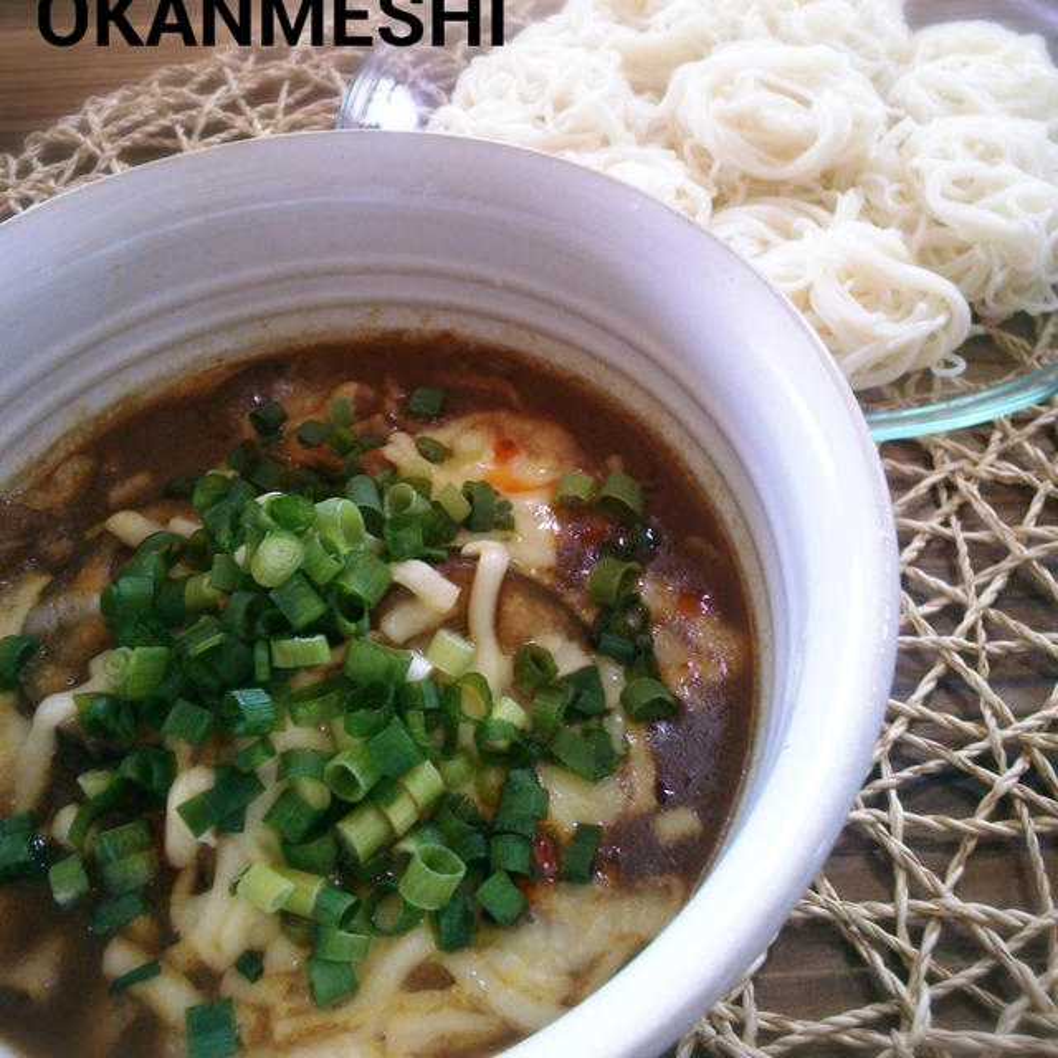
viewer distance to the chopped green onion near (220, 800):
0.243m
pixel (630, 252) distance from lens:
0.256m
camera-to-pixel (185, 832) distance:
0.245m
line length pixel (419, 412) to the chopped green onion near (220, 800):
0.080m
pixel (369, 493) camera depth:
0.270m
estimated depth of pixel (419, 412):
0.292m
